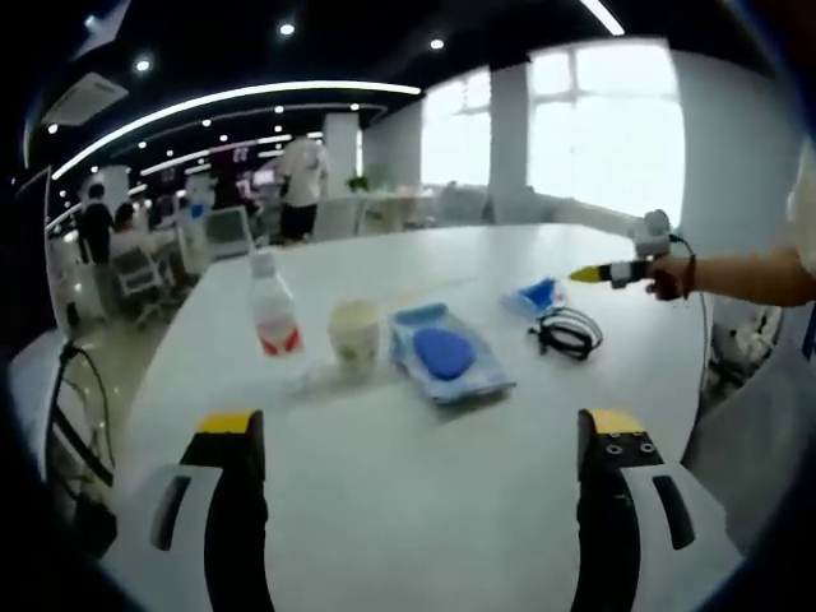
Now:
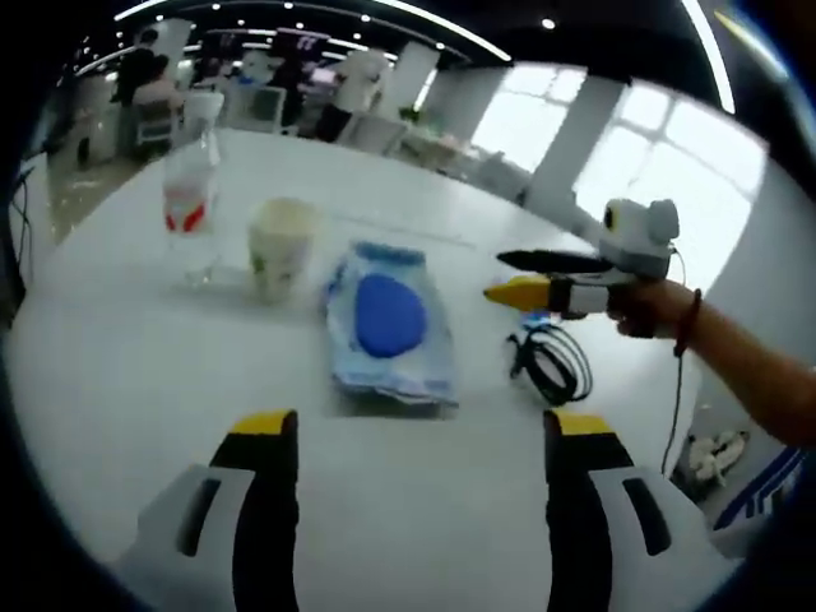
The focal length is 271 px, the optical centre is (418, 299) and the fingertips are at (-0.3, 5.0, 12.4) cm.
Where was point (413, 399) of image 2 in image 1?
[486, 390]
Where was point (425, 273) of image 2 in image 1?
[451, 314]
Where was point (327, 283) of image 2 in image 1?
[391, 349]
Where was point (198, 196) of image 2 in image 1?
[290, 323]
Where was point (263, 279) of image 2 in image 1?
[355, 363]
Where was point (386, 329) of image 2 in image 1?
[448, 360]
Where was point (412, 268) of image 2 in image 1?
[441, 316]
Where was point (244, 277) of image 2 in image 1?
[334, 368]
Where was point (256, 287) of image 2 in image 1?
[348, 371]
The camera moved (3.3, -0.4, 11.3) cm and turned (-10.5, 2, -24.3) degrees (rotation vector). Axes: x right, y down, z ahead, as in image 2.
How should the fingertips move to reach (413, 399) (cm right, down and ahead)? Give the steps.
Same point in image 1: (486, 390)
Lens distortion: too large to triangulate
Depth by eye ≈ 19.2 cm
Right of the camera ≈ -0.4 cm
Down from the camera ≈ 7.4 cm
From the fingertips = (right, down, depth) - fingertips = (-0.4, 7.4, 19.2) - (-0.3, 5.0, 12.4) = (-0.1, 2.4, 6.8) cm
Would the fingertips close on that exact spot? no
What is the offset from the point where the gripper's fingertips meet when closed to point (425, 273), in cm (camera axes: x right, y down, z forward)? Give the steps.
Same point in image 1: (451, 314)
Lens distortion: small
Corrected for the turn = (451, 314) rotated by (10.5, -2, 24.3) degrees = (443, 276)
Disparity in x = 443 - 425 = 18 px
Pixels from centre = 443 - 418 = 25 px
Depth = (focal length * move right - pixels from centre * move ahead) / disparity = (271 * 3.3 - 25 * 11.3) / 18 = (894.3 - 282.5) / 18 = 611.8 / 18 = 34.0 cm
Right of the camera = (x - centre x) * depth / focal length = (425 - 418) * 34.0 / 271 = 0.9 cm
Down from the camera = (y - centre y) * depth / focal length = (273 - 299) * 34.0 / 271 = -3.3 cm
From the fingertips = (right, down, depth) - fingertips = (0.9, -3.3, 34.0) - (-0.3, 5.0, 12.4) = (1.2, -8.3, 21.6) cm
Would the fingertips close on that exact spot? no
